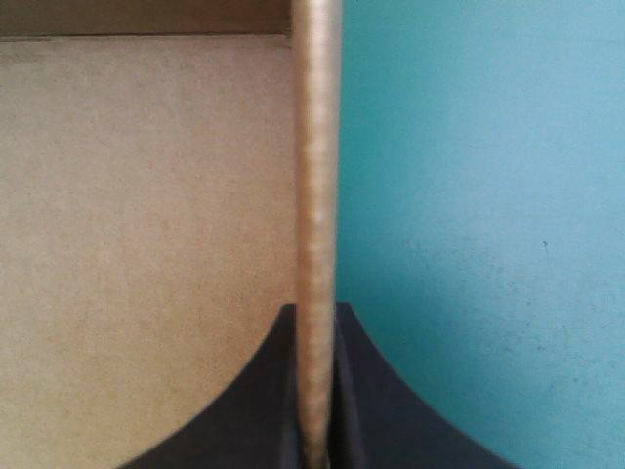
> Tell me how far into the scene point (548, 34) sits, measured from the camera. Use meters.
It's 0.38 meters away.
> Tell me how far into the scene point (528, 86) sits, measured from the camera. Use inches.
Around 15 inches.
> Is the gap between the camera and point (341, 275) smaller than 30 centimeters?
no
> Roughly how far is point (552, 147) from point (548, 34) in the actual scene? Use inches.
Around 4 inches, point to point.
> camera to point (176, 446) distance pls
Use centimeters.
Roughly 6 centimeters.
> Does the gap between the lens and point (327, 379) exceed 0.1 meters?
no
